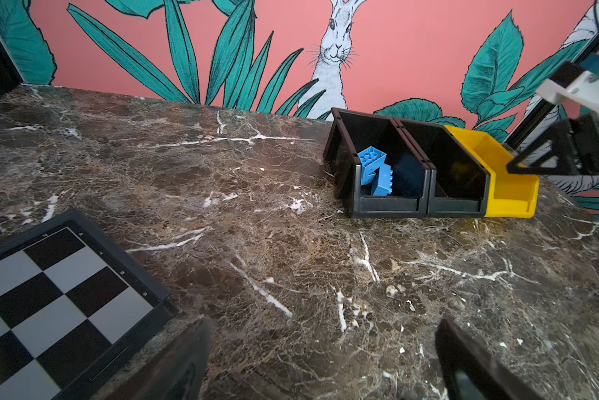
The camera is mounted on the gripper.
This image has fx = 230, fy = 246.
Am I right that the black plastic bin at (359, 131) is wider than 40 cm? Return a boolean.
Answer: False
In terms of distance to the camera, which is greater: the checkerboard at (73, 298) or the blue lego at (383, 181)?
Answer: The blue lego is more distant.
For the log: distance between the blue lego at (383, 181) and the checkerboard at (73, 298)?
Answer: Approximately 35.1 cm.
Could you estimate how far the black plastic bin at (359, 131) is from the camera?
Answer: It's 42.1 cm away.
